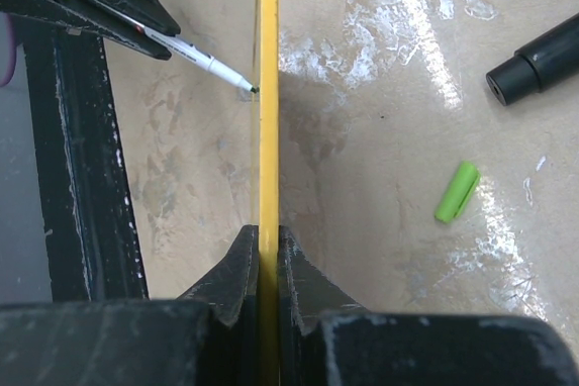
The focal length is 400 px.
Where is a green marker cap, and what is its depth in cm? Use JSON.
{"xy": [461, 188], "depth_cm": 25.7}
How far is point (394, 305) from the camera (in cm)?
27.3
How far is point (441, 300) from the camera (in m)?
0.26
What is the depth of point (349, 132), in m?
0.30
